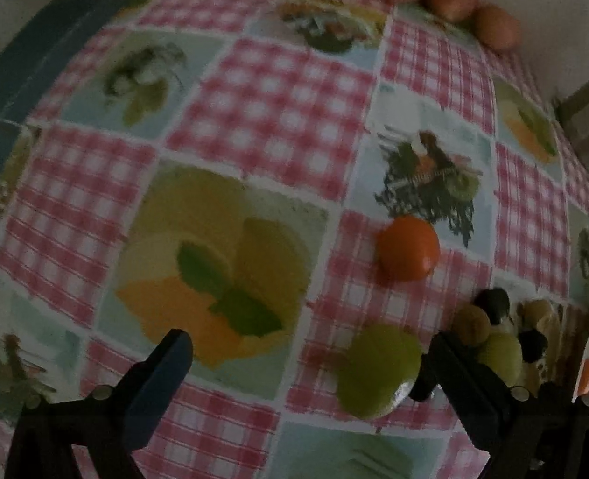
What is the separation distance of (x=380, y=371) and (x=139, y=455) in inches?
6.15

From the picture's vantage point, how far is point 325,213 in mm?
173

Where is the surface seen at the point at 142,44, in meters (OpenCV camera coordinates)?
(-0.143, -0.180, 0.192)

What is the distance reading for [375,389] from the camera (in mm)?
120

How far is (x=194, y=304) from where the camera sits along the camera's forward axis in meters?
0.15

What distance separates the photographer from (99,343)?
0.14 m

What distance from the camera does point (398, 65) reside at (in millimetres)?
213

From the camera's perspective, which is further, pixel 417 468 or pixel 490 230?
pixel 490 230

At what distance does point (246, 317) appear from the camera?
0.15 metres

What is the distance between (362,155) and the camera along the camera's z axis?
18.6 cm

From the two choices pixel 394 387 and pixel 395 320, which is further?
pixel 395 320

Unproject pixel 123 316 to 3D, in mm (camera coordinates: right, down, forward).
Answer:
(-102, 44, 144)

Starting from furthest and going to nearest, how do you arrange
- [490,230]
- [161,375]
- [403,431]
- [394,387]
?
[490,230]
[403,431]
[394,387]
[161,375]

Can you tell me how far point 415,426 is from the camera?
0.479ft

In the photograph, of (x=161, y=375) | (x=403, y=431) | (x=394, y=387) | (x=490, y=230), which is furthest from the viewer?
(x=490, y=230)

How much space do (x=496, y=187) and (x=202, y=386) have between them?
0.26 meters

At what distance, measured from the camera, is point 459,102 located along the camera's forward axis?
213 mm

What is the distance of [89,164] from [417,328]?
25.0 centimetres

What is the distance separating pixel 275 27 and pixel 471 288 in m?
0.27

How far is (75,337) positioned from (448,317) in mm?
244

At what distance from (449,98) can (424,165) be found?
91mm

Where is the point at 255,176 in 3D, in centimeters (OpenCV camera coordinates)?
(-2.4, -3.9, 17.3)

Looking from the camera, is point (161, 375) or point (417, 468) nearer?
point (161, 375)
